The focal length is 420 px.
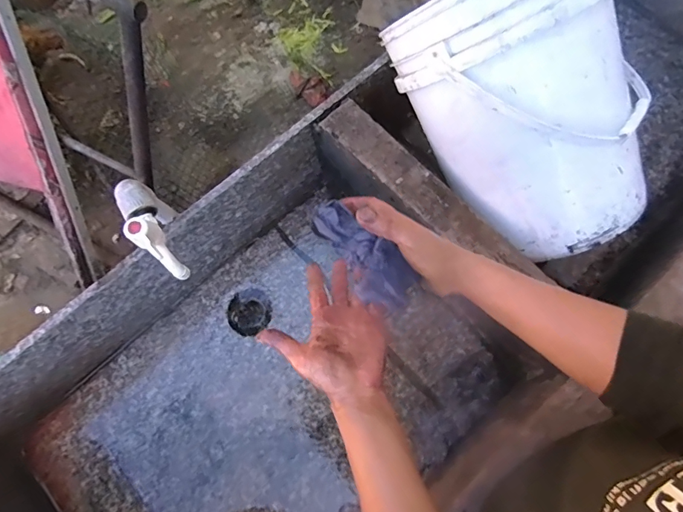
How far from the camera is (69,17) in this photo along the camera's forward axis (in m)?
1.782

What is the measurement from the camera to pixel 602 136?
504 millimetres

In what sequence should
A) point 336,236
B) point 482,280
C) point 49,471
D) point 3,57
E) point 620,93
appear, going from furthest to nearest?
1. point 3,57
2. point 49,471
3. point 620,93
4. point 336,236
5. point 482,280

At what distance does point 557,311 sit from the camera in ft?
1.126

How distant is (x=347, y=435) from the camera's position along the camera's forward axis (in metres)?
0.390

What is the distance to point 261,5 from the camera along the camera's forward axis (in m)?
1.958

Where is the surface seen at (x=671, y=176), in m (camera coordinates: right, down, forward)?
(0.673, -0.163, 0.816)

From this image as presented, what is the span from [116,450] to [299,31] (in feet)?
5.883

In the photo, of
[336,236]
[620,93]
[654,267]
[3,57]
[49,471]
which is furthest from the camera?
[3,57]

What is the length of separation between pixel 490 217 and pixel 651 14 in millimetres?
748

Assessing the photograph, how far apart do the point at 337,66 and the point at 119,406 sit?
1627 millimetres

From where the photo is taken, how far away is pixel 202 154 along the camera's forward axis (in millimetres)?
1653

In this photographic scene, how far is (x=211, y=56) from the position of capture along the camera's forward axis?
186.8 cm

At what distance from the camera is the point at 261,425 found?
2.415 feet

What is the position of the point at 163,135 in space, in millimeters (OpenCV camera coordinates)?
(-714, -486, 1735)

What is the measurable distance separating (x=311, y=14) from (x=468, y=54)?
1722 millimetres

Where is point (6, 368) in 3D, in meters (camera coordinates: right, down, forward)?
(-0.458, 0.154, 0.602)

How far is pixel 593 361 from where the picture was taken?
0.333m

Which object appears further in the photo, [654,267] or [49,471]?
[49,471]

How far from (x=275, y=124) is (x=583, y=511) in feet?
5.551

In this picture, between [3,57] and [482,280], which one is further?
[3,57]

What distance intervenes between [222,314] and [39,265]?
122.6 centimetres

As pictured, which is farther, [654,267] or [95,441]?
[95,441]
